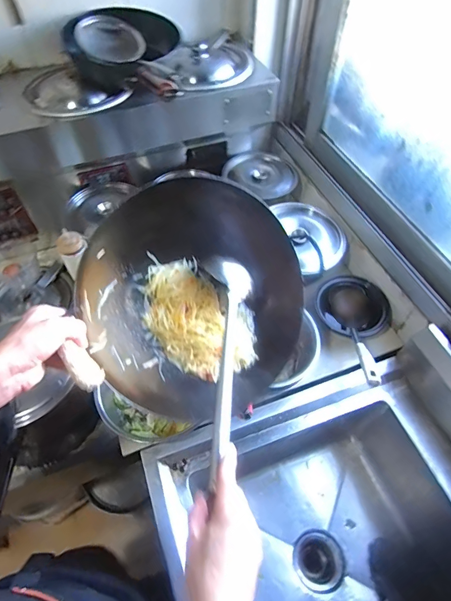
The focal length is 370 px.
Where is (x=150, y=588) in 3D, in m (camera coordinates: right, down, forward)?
(-0.164, 0.631, 0.818)

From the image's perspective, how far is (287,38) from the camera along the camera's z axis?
102.9cm

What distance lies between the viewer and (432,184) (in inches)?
30.73

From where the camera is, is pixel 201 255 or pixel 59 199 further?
pixel 59 199

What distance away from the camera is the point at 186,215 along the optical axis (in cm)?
63.9

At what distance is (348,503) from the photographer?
0.936 meters

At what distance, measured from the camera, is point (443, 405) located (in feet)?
2.605

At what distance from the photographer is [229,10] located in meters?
0.995

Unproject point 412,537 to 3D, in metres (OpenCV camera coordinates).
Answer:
(0.436, 0.552, 0.872)

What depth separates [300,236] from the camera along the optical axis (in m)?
0.977

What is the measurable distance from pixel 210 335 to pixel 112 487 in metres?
0.886

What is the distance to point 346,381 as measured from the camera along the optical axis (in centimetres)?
82.2

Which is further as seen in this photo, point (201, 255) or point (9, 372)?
point (201, 255)

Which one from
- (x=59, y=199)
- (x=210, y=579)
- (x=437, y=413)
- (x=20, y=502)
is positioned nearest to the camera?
(x=210, y=579)

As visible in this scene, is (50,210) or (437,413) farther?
(50,210)

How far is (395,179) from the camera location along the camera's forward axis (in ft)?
2.882

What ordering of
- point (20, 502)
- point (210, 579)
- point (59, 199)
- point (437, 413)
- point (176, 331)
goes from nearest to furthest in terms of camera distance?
point (210, 579) → point (176, 331) → point (437, 413) → point (20, 502) → point (59, 199)

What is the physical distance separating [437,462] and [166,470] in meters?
0.552

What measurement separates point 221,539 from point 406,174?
0.810 m

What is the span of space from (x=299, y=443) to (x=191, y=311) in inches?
19.44

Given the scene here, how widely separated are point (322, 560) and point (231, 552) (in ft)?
2.309

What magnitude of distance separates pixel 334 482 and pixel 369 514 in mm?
108

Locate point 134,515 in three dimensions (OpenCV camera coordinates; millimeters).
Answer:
(-350, 828, 1439)
